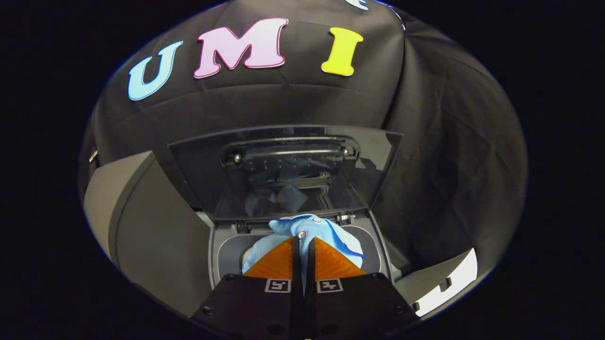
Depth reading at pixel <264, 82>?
Around 19.5 inches
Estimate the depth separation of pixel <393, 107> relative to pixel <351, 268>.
Around 22.4 inches
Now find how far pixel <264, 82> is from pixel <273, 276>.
Around 26.1 inches
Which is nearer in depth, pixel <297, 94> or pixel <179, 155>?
Pixel <179, 155>
